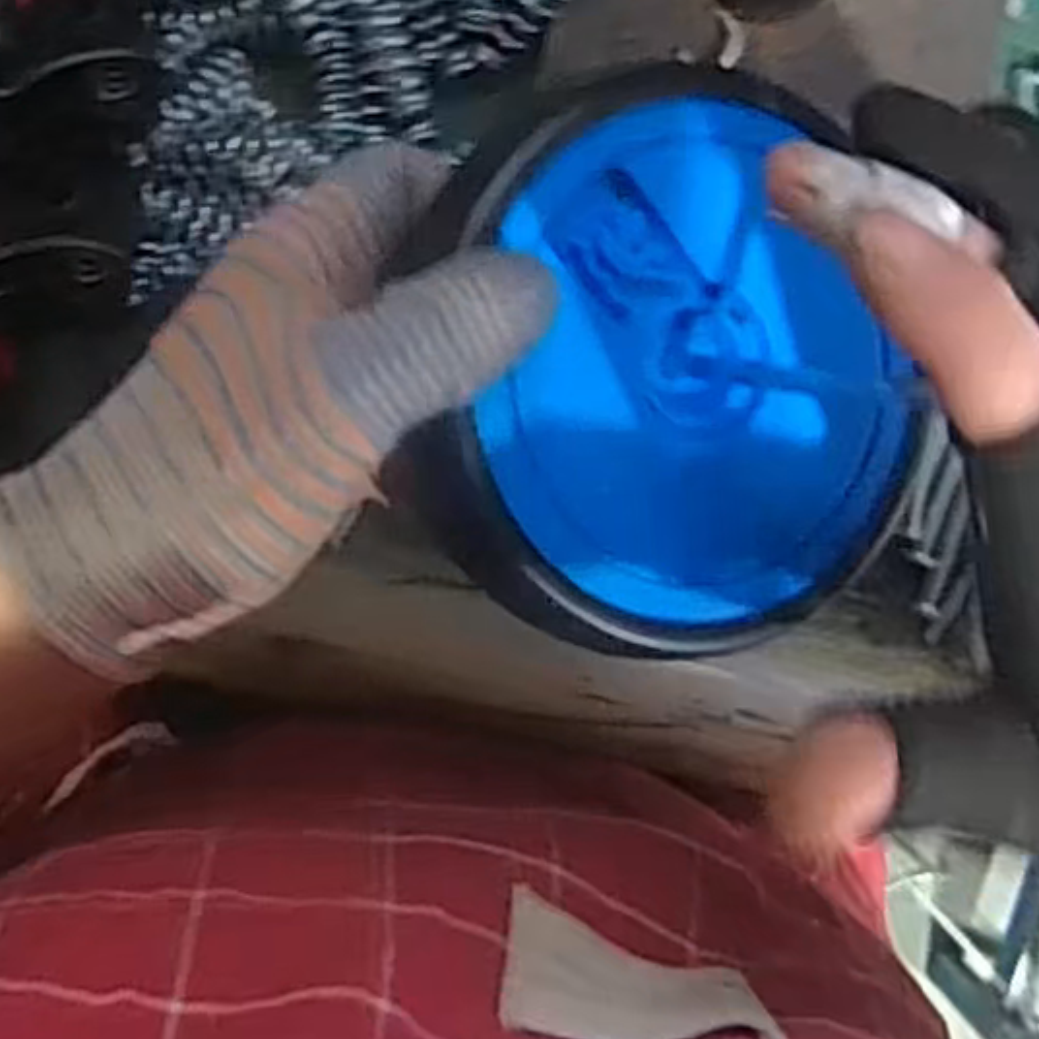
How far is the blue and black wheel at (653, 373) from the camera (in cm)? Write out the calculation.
Edges: (672, 61), (672, 659)
True size ~ 14.0 cm
Size in pixels = 659 - 61 = 598 px
Focal length ~ 1250 px
Distance from the camera = focal length * true size / size in pixels = 1250 * 14.0 / 598 = 29.3 cm
